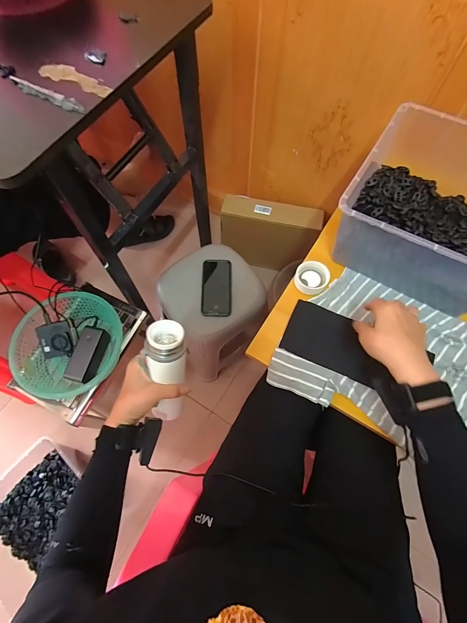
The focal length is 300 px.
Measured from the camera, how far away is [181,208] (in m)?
1.346

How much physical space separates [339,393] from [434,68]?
24.52 inches

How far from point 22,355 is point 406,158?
97.4 cm

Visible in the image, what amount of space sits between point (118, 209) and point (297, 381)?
488mm

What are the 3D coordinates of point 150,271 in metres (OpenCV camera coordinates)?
(-0.377, -0.176, 1.321)

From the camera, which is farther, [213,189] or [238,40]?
[213,189]

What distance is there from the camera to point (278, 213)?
97.0 centimetres

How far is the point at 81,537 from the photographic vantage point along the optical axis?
0.368m

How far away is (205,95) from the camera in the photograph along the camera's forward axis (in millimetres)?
861

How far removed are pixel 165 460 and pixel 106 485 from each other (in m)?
0.526

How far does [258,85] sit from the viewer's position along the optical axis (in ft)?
2.589

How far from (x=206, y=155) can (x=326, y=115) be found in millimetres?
431

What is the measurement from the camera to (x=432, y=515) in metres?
0.335

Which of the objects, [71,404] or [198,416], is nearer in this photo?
[71,404]

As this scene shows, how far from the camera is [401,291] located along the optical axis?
576 mm

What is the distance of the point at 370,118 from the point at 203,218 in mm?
506

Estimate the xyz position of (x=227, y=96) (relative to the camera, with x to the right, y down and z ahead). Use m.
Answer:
(-0.019, -0.587, 0.839)

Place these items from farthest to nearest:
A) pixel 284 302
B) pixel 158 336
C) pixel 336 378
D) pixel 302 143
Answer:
1. pixel 302 143
2. pixel 284 302
3. pixel 336 378
4. pixel 158 336

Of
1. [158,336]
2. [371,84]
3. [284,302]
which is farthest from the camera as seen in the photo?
[371,84]

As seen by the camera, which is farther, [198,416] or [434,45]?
[198,416]

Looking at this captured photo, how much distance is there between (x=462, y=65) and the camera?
1.856 ft

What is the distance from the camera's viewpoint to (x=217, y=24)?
70.6 cm

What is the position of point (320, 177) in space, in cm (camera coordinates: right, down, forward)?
(24.9, -38.5, 89.1)
